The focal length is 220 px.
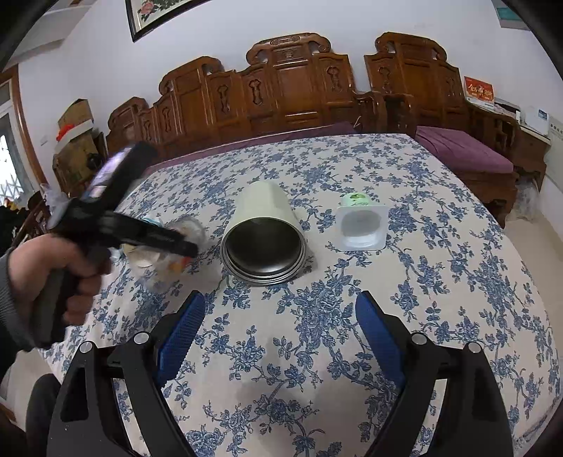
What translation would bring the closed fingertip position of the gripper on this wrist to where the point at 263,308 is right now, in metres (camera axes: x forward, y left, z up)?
(0.100, 0.019, -0.042)

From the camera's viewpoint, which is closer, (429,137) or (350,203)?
(350,203)

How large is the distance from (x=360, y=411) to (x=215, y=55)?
1.718 metres

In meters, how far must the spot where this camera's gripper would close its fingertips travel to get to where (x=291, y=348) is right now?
0.092

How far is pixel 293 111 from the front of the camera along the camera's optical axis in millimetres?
1155

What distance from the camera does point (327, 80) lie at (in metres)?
1.023

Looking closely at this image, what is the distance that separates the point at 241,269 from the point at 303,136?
986mm

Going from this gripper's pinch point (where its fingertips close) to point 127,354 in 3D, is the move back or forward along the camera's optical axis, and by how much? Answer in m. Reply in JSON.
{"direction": "back", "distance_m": 0.069}

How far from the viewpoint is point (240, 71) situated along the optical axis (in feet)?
3.589

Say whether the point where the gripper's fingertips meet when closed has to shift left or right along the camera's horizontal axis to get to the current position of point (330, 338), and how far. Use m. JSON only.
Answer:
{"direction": "right", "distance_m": 0.047}

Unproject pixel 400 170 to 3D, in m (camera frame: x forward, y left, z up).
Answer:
(0.401, -0.259, 0.143)

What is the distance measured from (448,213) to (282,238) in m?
0.277

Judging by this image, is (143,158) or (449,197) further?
(449,197)

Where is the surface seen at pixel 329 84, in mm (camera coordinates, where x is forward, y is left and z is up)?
(1031, -295, 911)

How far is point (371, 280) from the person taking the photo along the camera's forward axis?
226 millimetres

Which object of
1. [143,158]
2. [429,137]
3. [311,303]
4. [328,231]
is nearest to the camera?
[143,158]

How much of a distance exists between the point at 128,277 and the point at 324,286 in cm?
32.6

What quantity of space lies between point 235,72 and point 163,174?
35.58 inches

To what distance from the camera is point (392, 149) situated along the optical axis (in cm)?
49.4

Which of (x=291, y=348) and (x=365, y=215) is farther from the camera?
(x=365, y=215)

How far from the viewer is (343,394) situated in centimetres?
14.3

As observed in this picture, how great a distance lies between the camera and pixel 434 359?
2.25 inches

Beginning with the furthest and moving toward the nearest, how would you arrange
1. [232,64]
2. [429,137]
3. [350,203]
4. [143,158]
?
[232,64] → [429,137] → [350,203] → [143,158]

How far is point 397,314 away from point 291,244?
14.3cm

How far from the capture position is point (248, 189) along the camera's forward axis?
0.304 m

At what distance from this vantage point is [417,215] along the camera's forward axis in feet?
0.944

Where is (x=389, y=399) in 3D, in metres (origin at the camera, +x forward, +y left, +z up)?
(0.127, -0.092, -0.138)
